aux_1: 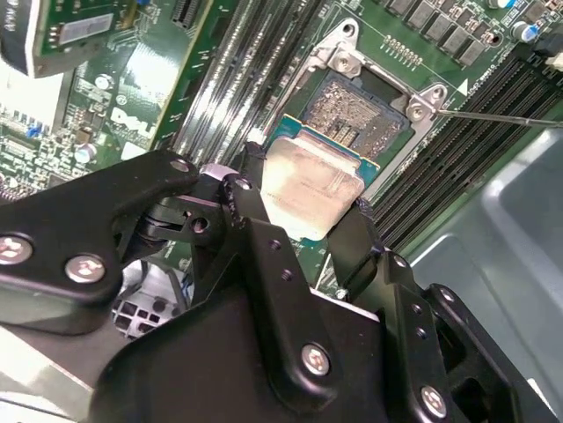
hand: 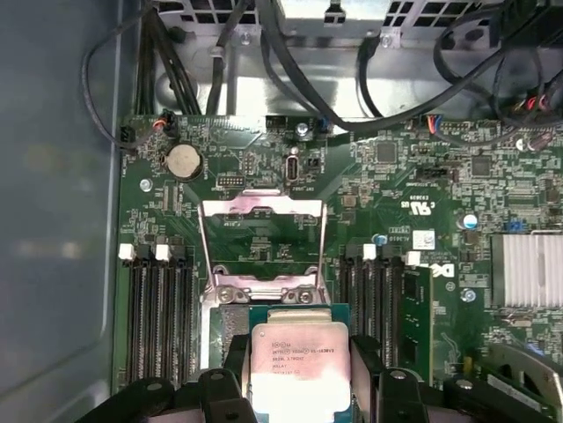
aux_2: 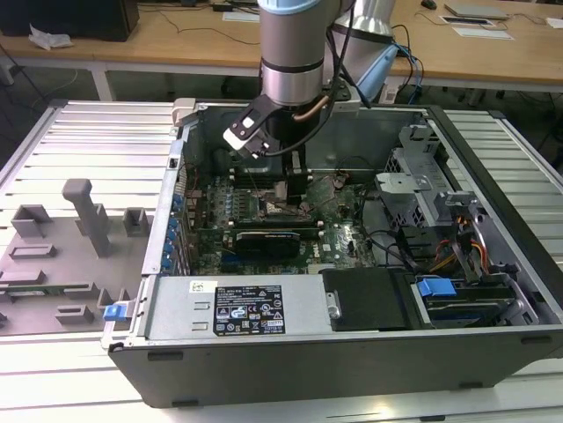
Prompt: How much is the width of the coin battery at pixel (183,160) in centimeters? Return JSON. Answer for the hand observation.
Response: {"result_cm": 2.3}

